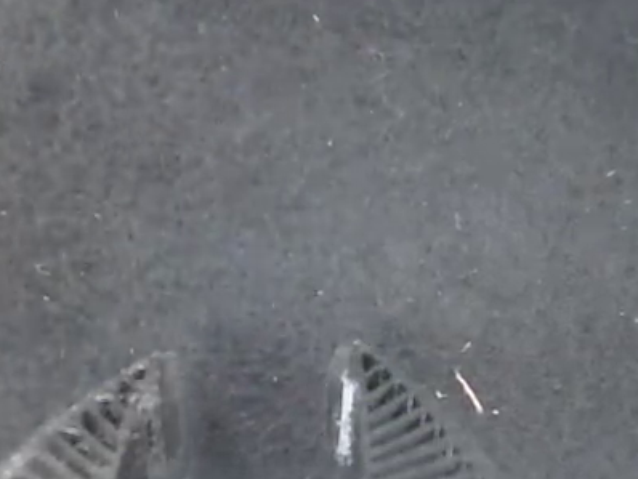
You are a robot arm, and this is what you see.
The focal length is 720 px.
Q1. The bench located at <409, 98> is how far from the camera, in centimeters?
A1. Approx. 14.2 cm

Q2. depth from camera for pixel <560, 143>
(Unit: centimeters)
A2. Approx. 14.5 cm

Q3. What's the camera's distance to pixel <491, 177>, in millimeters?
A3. Approx. 143 mm

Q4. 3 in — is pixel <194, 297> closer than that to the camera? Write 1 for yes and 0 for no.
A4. 0

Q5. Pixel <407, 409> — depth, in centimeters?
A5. Approx. 11.1 cm

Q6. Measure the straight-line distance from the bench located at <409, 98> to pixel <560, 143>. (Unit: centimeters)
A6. Approx. 3.0 cm

